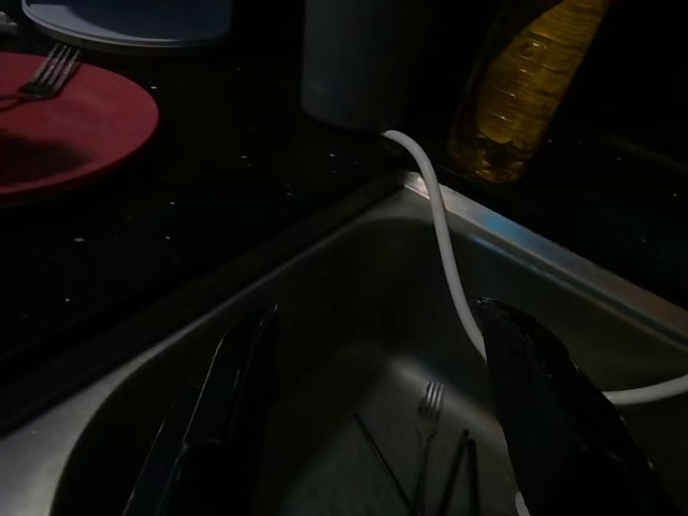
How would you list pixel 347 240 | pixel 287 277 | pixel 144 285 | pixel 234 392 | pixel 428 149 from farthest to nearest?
pixel 428 149 → pixel 347 240 → pixel 287 277 → pixel 144 285 → pixel 234 392

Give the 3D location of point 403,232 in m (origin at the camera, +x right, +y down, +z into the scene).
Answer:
(0.055, -0.014, 0.389)

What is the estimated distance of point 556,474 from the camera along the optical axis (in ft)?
0.228

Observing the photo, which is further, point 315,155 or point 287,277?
point 315,155

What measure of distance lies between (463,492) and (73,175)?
0.402m

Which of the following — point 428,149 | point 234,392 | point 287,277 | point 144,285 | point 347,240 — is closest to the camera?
point 234,392

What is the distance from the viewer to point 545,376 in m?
0.076

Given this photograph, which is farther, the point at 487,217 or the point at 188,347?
the point at 487,217

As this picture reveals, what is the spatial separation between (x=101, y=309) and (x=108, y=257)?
1.46 inches

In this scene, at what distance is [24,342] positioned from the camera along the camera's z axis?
19.4 centimetres

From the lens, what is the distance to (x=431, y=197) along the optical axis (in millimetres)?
384

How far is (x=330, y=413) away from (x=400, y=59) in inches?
13.27

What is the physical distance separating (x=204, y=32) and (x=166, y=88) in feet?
0.419

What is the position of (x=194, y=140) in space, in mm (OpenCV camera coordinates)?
(-121, -88, 354)

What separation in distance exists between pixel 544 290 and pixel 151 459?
35.8 cm

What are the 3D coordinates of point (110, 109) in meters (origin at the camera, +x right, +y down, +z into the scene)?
(-0.185, -0.110, 0.345)

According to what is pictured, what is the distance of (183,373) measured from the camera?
0.256 m

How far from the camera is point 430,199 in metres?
0.384

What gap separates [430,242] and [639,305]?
6.62 inches

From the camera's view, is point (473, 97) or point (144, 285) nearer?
point (144, 285)

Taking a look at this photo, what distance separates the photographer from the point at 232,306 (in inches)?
10.86

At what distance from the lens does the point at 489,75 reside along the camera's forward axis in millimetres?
381

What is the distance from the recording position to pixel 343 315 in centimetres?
41.3
